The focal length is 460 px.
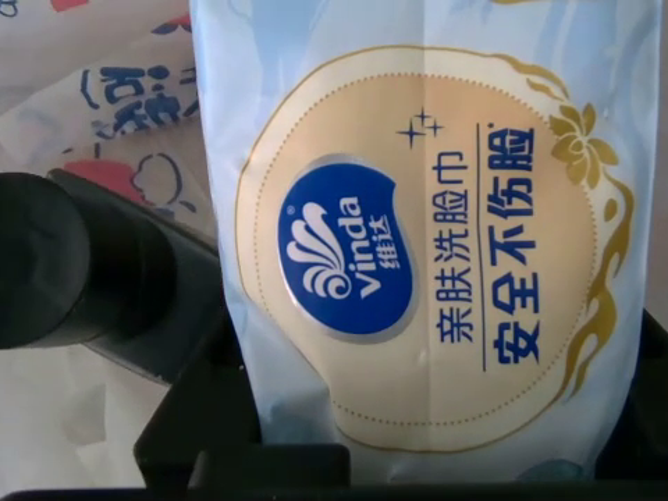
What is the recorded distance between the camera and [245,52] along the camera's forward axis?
5.9 cm

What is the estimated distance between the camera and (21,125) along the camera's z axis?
0.191 metres

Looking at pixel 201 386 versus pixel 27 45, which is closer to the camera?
pixel 201 386

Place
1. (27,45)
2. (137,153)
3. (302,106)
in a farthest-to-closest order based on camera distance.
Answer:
(137,153) > (27,45) > (302,106)

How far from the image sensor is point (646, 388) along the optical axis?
0.220 ft

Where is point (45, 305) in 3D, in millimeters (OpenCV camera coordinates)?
(-47, 9, 78)

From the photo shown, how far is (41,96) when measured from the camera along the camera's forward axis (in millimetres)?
188

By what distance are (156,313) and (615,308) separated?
0.095 meters

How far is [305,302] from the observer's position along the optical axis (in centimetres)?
6.1

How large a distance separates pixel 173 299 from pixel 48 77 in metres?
0.127

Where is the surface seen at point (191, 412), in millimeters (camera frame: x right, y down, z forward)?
(-22, 25, 73)

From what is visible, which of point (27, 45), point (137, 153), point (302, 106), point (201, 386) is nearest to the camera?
point (302, 106)

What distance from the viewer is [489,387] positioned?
0.195 ft

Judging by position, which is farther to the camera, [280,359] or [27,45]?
[27,45]

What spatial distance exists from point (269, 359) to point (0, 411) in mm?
171

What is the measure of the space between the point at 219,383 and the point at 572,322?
0.056 metres

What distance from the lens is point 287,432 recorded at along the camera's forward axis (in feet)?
0.226

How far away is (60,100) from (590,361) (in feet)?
0.702

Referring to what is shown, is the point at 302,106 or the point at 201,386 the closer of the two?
the point at 302,106

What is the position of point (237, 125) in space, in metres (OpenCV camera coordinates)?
(-0.013, -0.016, 0.061)

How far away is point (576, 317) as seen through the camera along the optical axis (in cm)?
5.8

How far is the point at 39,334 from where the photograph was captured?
0.079 meters

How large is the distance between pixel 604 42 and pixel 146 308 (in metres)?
0.100
